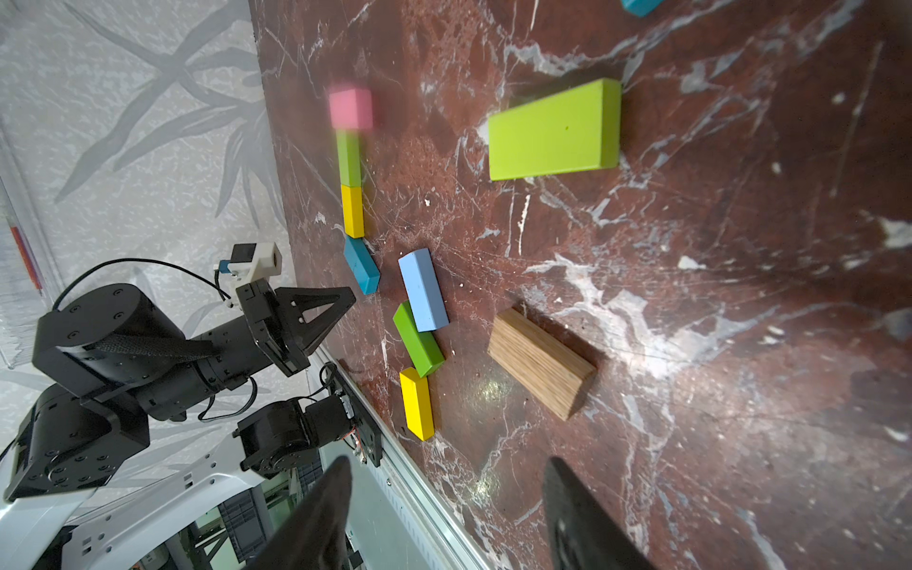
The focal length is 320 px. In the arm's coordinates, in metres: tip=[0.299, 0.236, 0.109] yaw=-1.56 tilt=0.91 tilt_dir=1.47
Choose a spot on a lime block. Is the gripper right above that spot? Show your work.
Lime block: pixel (552, 131)
Going straight down, the gripper lands at: (616, 349)
Gap right in the picture ≈ -0.038 m
Gap up in the picture ≈ 0.089 m
Picture right, in the arm's axes = (cos(yaw), sin(yaw)) = (cos(-1.56), sin(-1.56)) = (0.011, -1.000)
Picture up, in the arm's axes = (-sin(yaw), cos(yaw)) = (1.000, 0.011)
Move = gap right × picture right + gap up × picture up = -0.038 × (0.011, -1.000) + 0.089 × (1.000, 0.011) = (0.089, 0.039) m
Goal = tip + move = (0.299, 0.236) + (0.089, 0.039) = (0.388, 0.275) m
Distance to move = √(0.089² + 0.039²) = 0.097 m
Lined up (within 0.02 m)? 0.097 ≥ 0.02, so no
